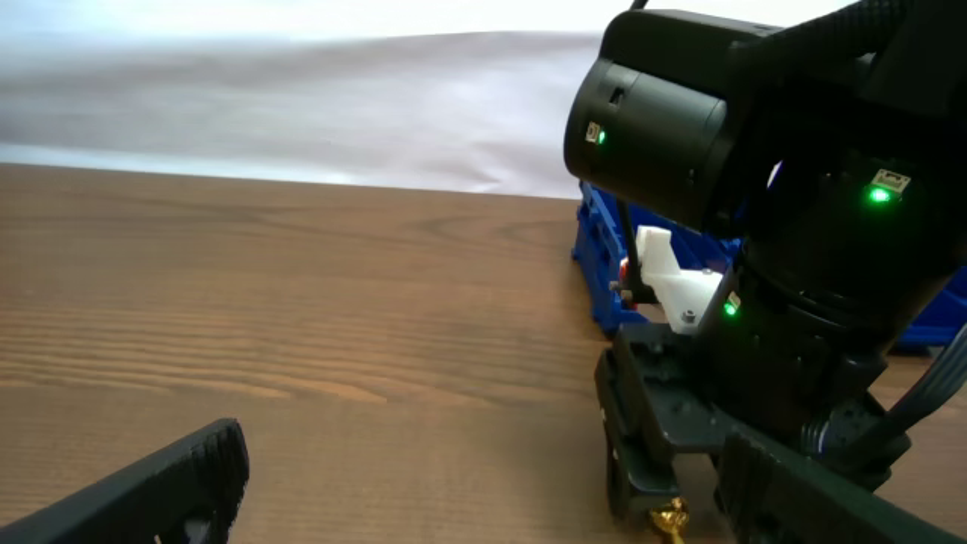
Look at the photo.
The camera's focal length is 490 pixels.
Input: Is the gap between the fingertips and the blue tray at pixel (x=596, y=271) smaller than 0.2 m? (yes/no)
Output: no
